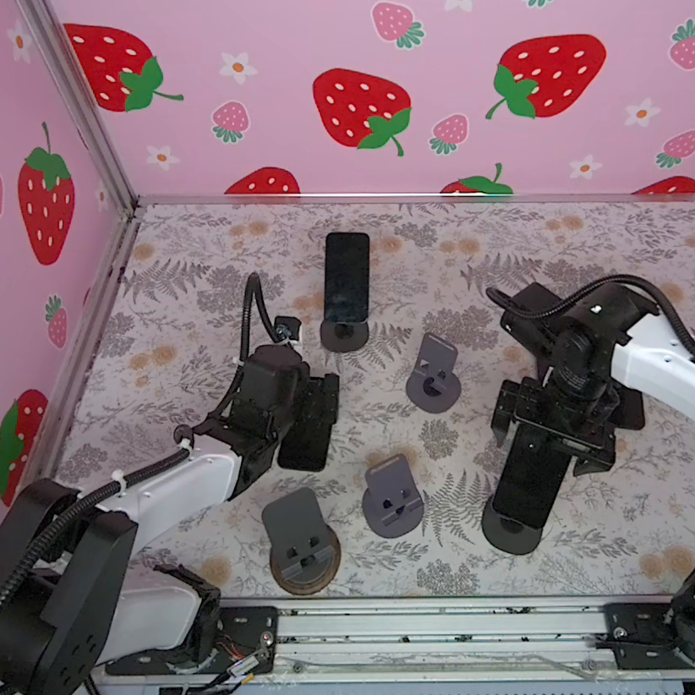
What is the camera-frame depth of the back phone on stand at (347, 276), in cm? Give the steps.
Real size ≈ 14.0 cm
Edges: (347, 232), (347, 320)
Apparent size = 320 - 232 = 88 px
Focal length ≈ 620 px
Depth = focal length × real size / apparent size = 620 × 14.0 / 88 = 98.6 cm
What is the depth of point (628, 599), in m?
0.776
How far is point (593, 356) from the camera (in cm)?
57.2
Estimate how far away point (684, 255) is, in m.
1.152
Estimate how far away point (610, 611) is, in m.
0.768
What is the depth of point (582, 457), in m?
0.681
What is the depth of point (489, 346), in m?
1.028
